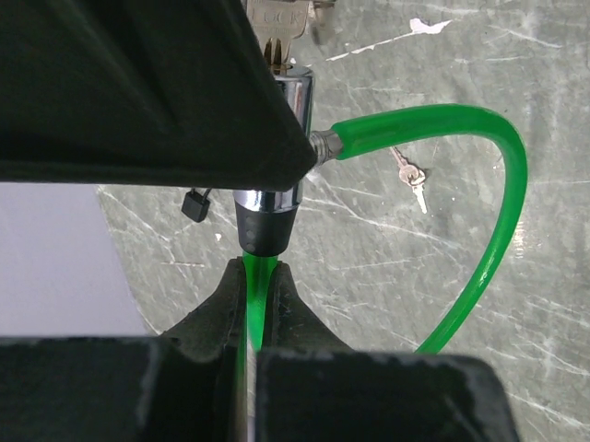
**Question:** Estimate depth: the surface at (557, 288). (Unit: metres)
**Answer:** approx. 0.352 metres

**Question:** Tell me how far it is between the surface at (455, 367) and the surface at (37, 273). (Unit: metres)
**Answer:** approx. 0.721 metres

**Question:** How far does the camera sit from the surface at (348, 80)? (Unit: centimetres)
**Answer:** approx. 38.6 centimetres

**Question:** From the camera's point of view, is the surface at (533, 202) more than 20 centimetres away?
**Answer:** yes

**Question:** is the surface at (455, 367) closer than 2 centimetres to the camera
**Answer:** no

